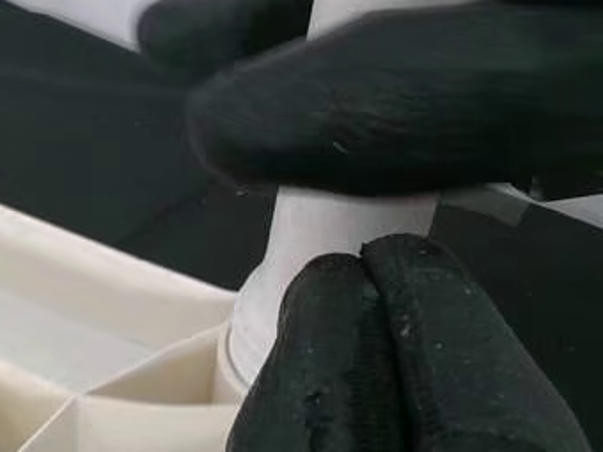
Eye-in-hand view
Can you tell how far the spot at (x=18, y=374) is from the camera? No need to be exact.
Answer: 174 mm
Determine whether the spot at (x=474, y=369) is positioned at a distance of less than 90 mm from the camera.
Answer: yes
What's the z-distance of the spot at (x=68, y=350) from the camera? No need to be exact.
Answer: 218 mm
